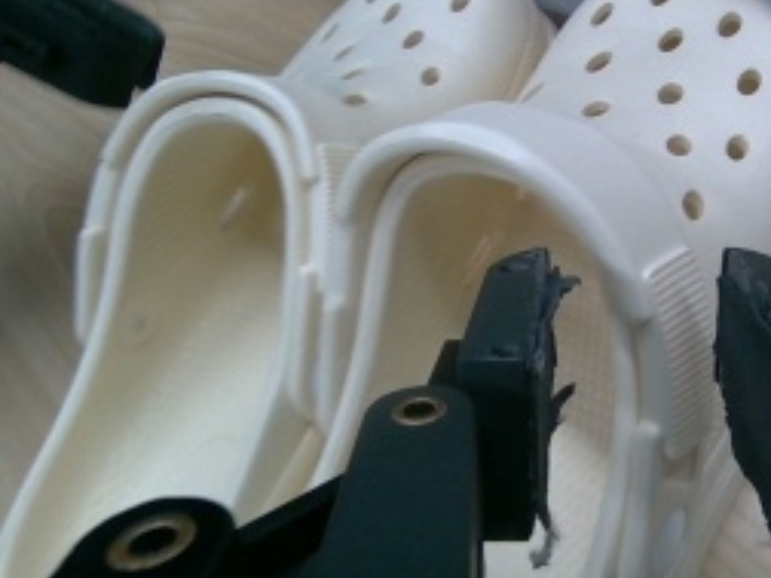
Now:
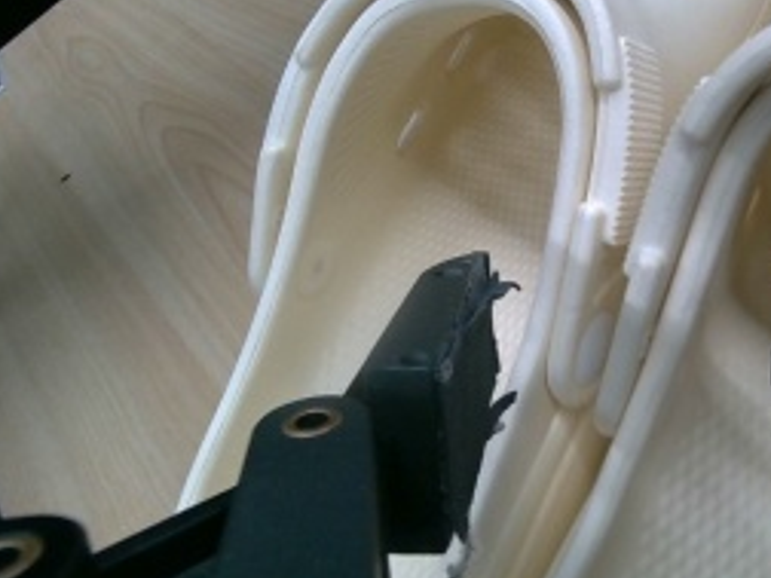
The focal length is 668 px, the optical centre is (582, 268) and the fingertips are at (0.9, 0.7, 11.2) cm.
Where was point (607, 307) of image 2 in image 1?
[316, 344]
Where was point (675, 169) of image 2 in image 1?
[339, 239]
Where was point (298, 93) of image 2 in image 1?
[108, 188]
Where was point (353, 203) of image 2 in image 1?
[175, 269]
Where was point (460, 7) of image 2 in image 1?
[217, 123]
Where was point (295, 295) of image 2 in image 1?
[116, 348]
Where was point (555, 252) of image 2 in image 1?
[287, 304]
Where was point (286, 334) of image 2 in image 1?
[109, 383]
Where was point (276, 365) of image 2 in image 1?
[99, 407]
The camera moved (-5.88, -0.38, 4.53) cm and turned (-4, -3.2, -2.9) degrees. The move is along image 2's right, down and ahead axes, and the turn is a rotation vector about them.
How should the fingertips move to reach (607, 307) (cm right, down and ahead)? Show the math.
Same point in image 1: (316, 344)
Lens distortion: small
Corrected for the turn = (316, 344) rotated by (4, 3.2, 2.9) degrees = (357, 284)
Shift in x = 357 - 607 = -250 px
Pixels from centre = 357 - 582 = -225 px
Depth = (focal length × move right - pixels from centre × move ahead) / shift = (668 × (-5.88) - (-225) × 4.53) / (-250) = (-3927.84 - (-1019.25)) / (-250) = -2908.59 / (-250) = 11.6 cm
Right of the camera = (x - centre x) × depth / focal length = (607 - 582) × 11.6 / 668 = 0.4 cm
Down from the camera = (y - centre y) × depth / focal length = (307 - 268) × 11.6 / 668 = 0.7 cm
From the fingertips = (right, down, depth) - fingertips = (0.4, 0.7, 11.6) - (0.9, 0.7, 11.2) = (-0.5, 0.0, 0.4) cm
Between the fingers? yes
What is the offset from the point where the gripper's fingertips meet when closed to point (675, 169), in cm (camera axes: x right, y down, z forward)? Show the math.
Same point in image 1: (339, 239)
Lens distortion: small
Corrected for the turn = (339, 239) rotated by (4, 3.2, 2.9) degrees = (382, 182)
Shift in x = 382 - 675 = -293 px
Pixels from centre = 382 - 582 = -200 px
Depth = (focal length × move right - pixels from centre × move ahead) / shift = (668 × (-5.88) - (-200) × 4.53) / (-293) = (-3927.84 - (-906)) / (-293) = -3021.84 / (-293) = 10.3 cm
Right of the camera = (x - centre x) × depth / focal length = (675 - 582) × 10.3 / 668 = 1.4 cm
Down from the camera = (y - centre y) × depth / focal length = (169 - 268) × 10.3 / 668 = -1.5 cm
From the fingertips = (right, down, depth) - fingertips = (1.4, -1.5, 10.3) - (0.9, 0.7, 11.2) = (0.5, -2.2, -0.9) cm
Between the fingers? no
